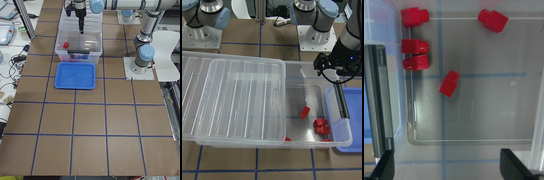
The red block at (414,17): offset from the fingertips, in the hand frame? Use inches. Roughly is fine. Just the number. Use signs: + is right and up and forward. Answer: (-2, 7, 9)
